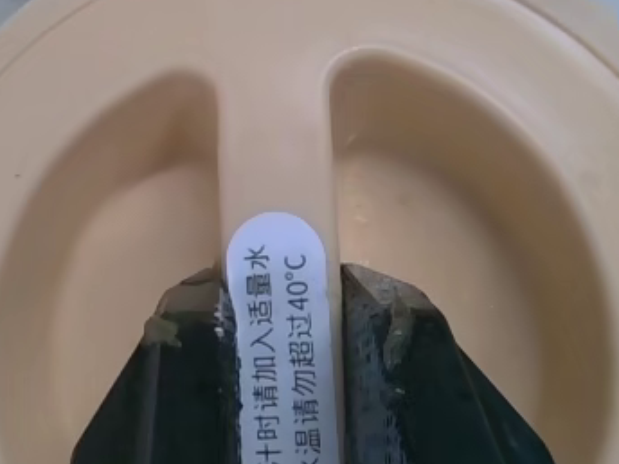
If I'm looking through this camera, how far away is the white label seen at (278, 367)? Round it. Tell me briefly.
That's 0.09 meters.
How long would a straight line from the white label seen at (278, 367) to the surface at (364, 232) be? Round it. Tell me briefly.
0.03 meters
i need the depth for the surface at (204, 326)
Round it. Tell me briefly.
Approximately 0.08 meters.
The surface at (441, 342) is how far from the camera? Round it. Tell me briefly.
The camera is 0.08 meters from the surface at (441, 342).
